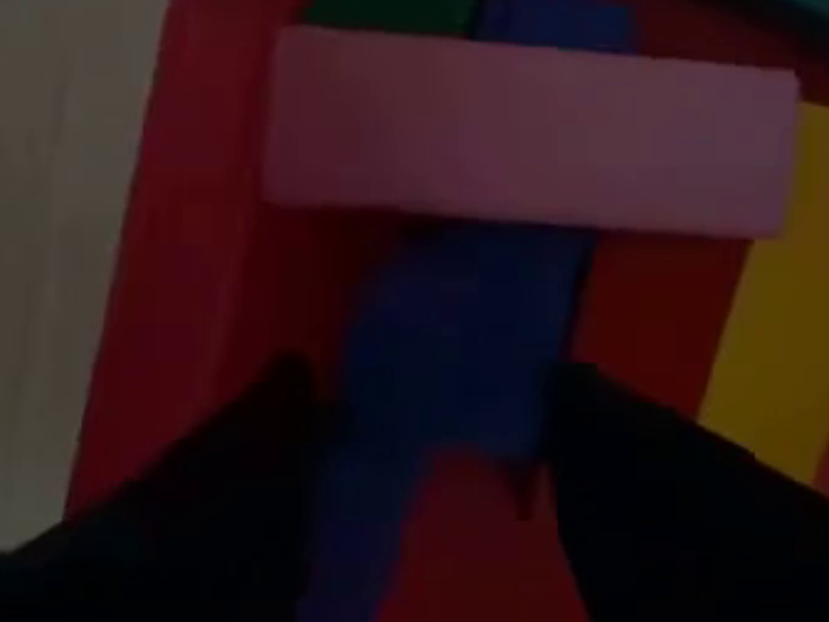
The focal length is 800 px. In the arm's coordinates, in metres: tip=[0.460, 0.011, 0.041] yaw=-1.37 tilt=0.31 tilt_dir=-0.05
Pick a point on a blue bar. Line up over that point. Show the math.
Blue bar: at (440, 369)
Spot straight below the gripper: (438, 399)
Gap right in the picture ≈ 0.000 m
Gap up in the picture ≈ 0.004 m
Picture right, in the arm's axes = (cos(yaw), sin(yaw)) = (cos(-1.37), sin(-1.37)) = (0.199, -0.980)
Picture up, in the arm's axes = (-sin(yaw), cos(yaw)) = (0.980, 0.199)
Move = gap right × picture right + gap up × picture up = 0.000 × (0.199, -0.980) + 0.004 × (0.980, 0.199) = (0.004, 0.001) m
Goal = tip + move = (0.460, 0.011) + (0.004, 0.001) = (0.464, 0.012) m
Length of the move = √(0.004² + 0.001²) = 0.004 m
Lined up before moving (within 0.02 m)? 0.004 < 0.02, so yes
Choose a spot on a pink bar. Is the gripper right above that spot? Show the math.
Pink bar: at (534, 132)
Spot straight below the gripper: (438, 399)
Gap right in the picture ≈ 0.012 m
Gap up in the picture ≈ 0.036 m
Picture right, in the arm's axes = (cos(yaw), sin(yaw)) = (cos(-1.37), sin(-1.37)) = (0.199, -0.980)
Picture up, in the arm's axes = (-sin(yaw), cos(yaw)) = (0.980, 0.199)
Move = gap right × picture right + gap up × picture up = 0.012 × (0.199, -0.980) + 0.036 × (0.980, 0.199) = (0.038, -0.005) m
Goal = tip + move = (0.460, 0.011) + (0.038, -0.005) = (0.498, 0.006) m
Length of the move = √(0.038² + (-0.005)²) = 0.038 m
Lined up (within 0.02 m)? 0.038 ≥ 0.02, so no
